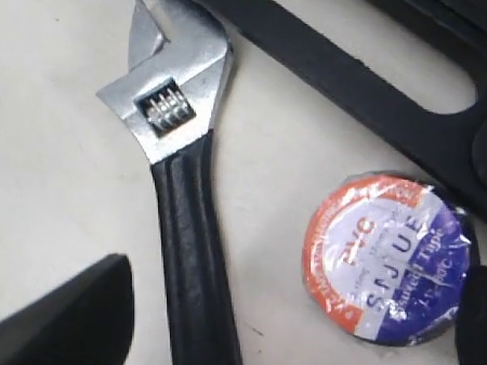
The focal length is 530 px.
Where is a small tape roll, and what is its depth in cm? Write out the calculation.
Pixel: (391, 257)
Edge pixels: (355, 335), (418, 183)
Apparent size = √((418 − 355)² + (335 − 183)²) = 165 px
Physical size ≈ 5.0 cm
Depth = focal length × physical size / apparent size = 530 × 5.0 / 165 = 16.1 cm
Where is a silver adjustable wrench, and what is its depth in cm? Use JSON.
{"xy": [182, 143], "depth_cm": 18.4}
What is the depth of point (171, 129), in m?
0.185
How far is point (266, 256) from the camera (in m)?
0.179
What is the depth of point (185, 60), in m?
0.188
